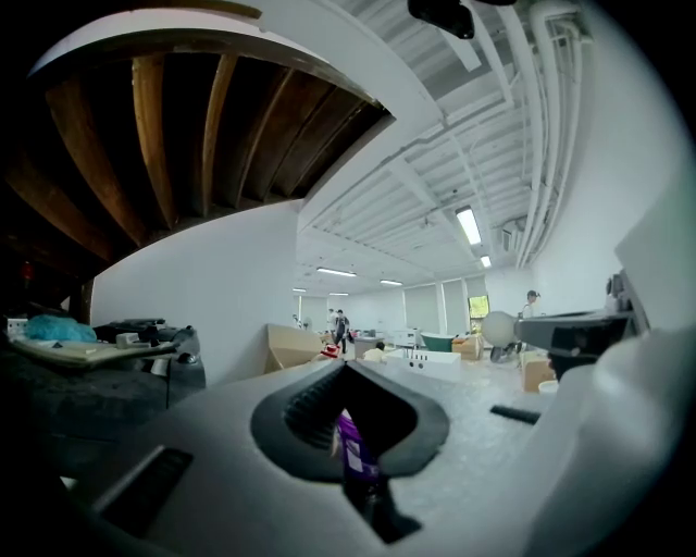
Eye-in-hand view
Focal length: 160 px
I'd like the distance from the camera to the spot at [451, 145]. [meters] Digits only.
1.08
Looking at this photo, what's the depth of the spot at [497, 245]? [meters] Digits only.
2.95
How far back from the spot at [236, 269] is the spot at [458, 350] along the optical axis? [meters] Digits only.
2.52
